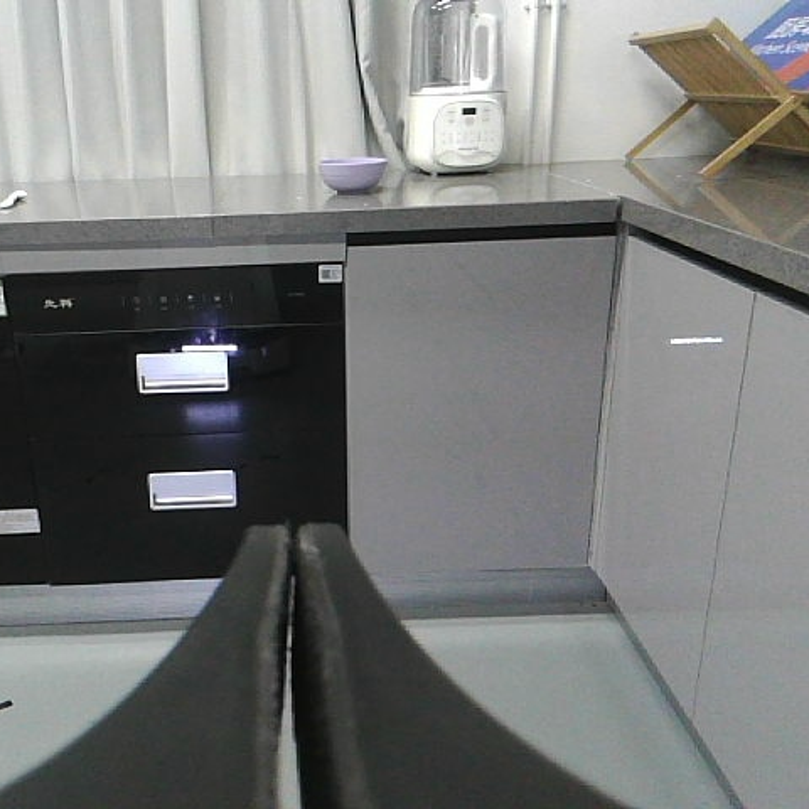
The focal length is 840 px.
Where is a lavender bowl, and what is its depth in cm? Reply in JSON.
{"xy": [351, 176], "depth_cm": 157.3}
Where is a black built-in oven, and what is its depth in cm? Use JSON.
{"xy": [186, 388], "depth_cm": 154.0}
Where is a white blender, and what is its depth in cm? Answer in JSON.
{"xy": [455, 113], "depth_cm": 177.7}
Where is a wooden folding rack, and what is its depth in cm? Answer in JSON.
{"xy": [710, 63], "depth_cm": 163.9}
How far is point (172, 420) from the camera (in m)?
1.563
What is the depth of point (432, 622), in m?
1.695
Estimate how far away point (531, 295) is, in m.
1.478
